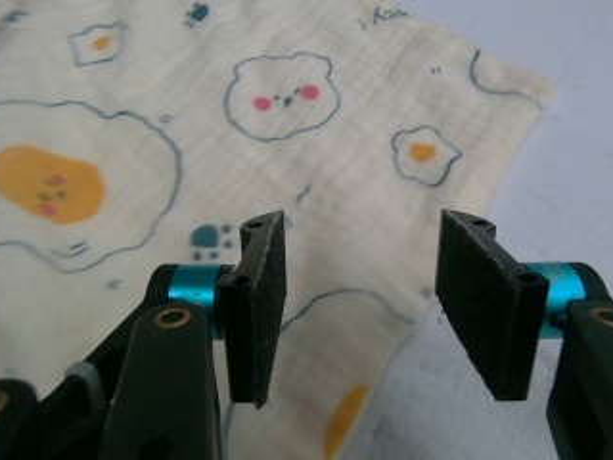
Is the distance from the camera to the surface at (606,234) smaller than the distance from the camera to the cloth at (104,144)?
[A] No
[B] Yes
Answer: [B]
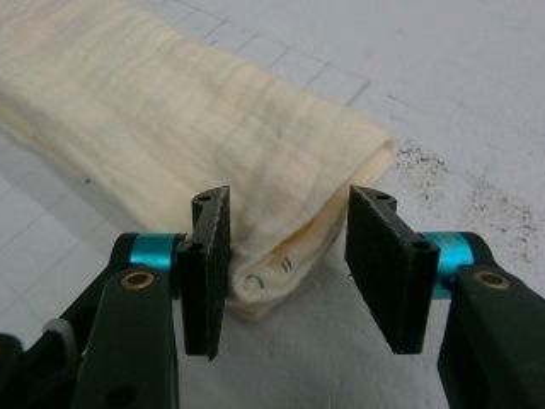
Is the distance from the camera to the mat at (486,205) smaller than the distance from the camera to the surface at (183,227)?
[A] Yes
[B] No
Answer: [B]
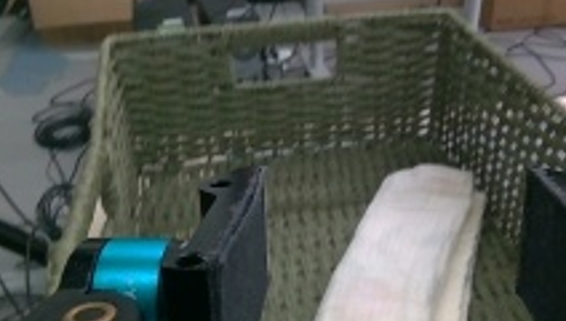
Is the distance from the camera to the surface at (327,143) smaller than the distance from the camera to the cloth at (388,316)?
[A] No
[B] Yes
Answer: [A]
